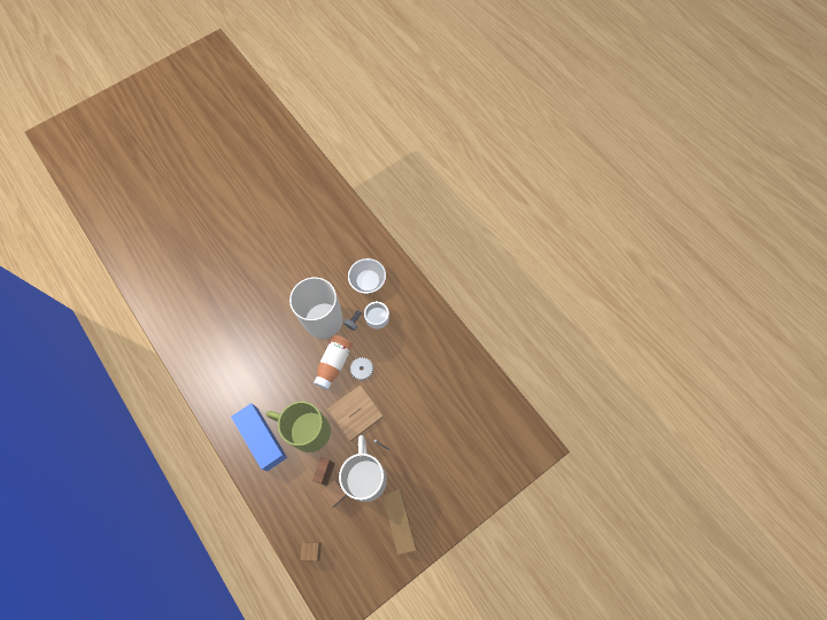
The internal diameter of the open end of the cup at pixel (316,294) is 80 mm.
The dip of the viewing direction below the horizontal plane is 69°.
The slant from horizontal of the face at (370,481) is 0°.
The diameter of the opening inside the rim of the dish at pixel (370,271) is 71 mm.
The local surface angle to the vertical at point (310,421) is 90°.
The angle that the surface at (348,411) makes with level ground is 4°.
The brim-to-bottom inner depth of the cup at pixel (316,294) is 116 mm.
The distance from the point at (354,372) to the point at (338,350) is 54 mm.
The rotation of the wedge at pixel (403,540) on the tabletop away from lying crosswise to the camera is 74°.
